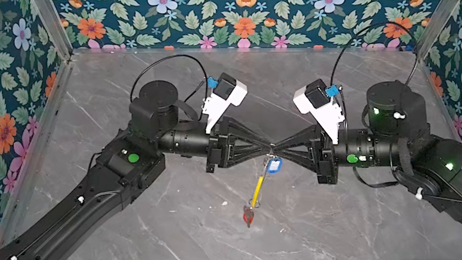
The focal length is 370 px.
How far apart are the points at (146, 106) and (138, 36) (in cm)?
74.5
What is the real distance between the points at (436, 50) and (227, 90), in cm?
93.4
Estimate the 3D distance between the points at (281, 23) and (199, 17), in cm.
26.1
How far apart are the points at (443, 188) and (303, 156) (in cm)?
20.4
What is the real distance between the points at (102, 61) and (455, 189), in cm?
104.6
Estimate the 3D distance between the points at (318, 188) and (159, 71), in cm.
58.8
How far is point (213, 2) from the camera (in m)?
1.132
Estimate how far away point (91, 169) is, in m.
0.528
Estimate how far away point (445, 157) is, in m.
0.476
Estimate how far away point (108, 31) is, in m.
1.206
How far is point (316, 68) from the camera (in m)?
1.200
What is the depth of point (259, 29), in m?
1.209
